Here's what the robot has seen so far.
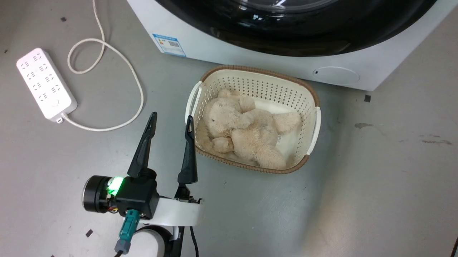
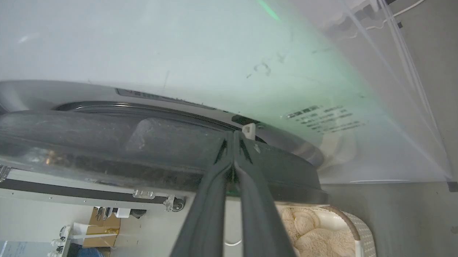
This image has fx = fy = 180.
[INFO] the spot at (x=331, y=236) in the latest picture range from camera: 448 millimetres
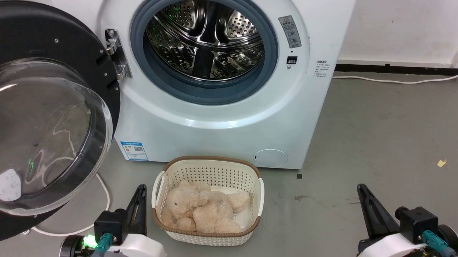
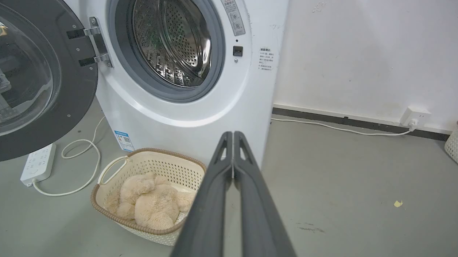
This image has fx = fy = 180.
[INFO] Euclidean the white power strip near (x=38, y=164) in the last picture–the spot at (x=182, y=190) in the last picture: 656 millimetres
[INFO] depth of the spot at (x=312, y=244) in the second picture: 444 millimetres
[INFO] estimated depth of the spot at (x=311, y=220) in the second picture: 517 millimetres
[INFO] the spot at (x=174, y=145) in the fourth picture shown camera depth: 660 millimetres
